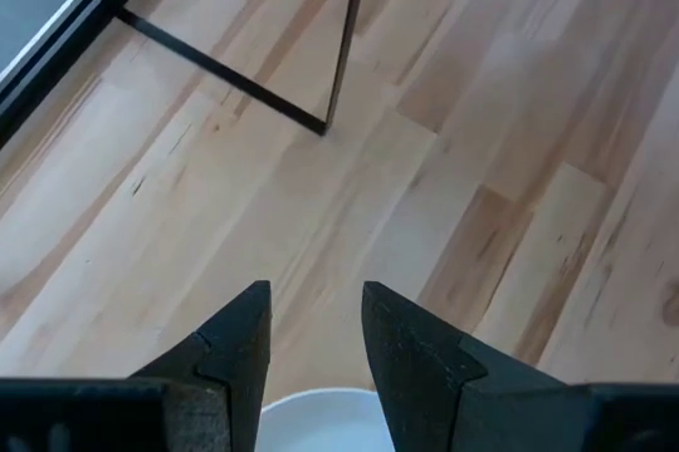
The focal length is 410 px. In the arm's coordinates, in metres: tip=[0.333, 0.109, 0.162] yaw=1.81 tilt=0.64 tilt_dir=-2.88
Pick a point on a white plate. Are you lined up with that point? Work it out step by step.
White plate: at (322, 419)
Spot straight below the gripper: (305, 331)
Gap right in the image ≈ 0.009 m
Gap up in the image ≈ -0.055 m
Image right, in the arm's axes = (cos(yaw), sin(yaw)) = (cos(1.81), sin(1.81)) = (-0.237, 0.972)
Image up, in the arm's axes = (-sin(yaw), cos(yaw)) = (-0.972, -0.237)
Move = gap right · image right + gap up · image up = 0.009 · (-0.237, 0.972) + (-0.055) · (-0.972, -0.237) = (0.051, 0.022) m
Target = tip + move = (0.333, 0.109) + (0.051, 0.022) = (0.384, 0.131) m
Length of the move = √(0.051² + 0.022²) = 0.056 m
Lined up (within 0.02 m)? 0.056 ≥ 0.02, so no
